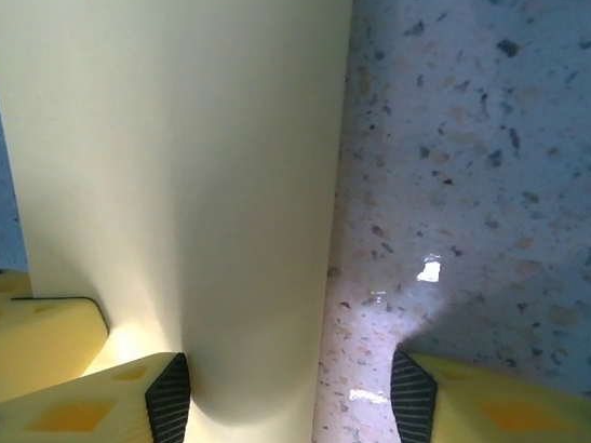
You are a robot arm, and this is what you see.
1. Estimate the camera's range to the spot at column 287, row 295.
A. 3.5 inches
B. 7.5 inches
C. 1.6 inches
A.
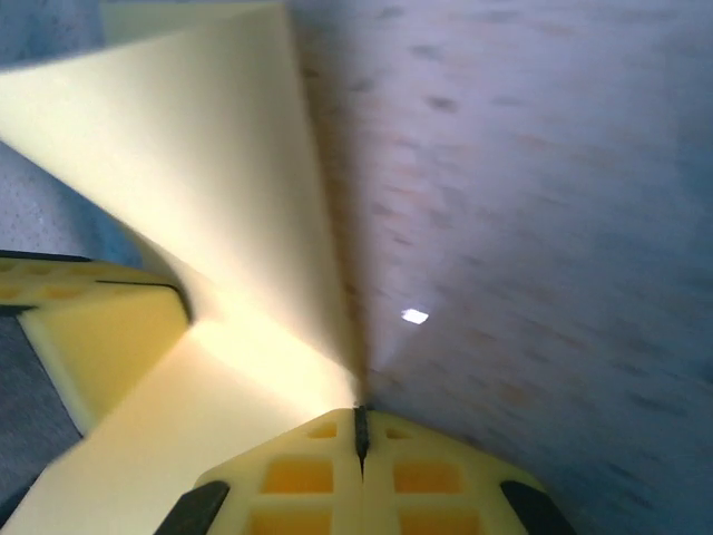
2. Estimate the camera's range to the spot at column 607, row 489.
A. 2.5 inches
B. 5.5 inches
A.
